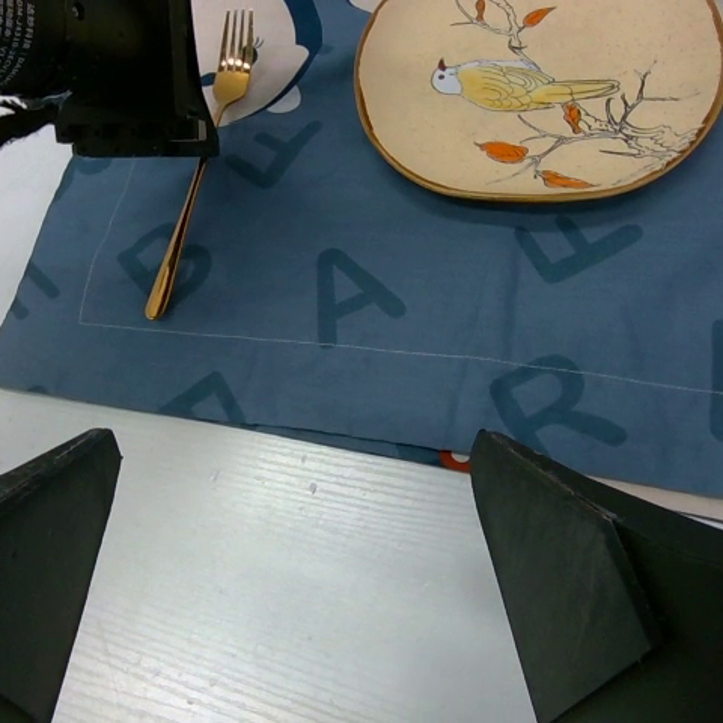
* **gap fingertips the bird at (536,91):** 294 millimetres
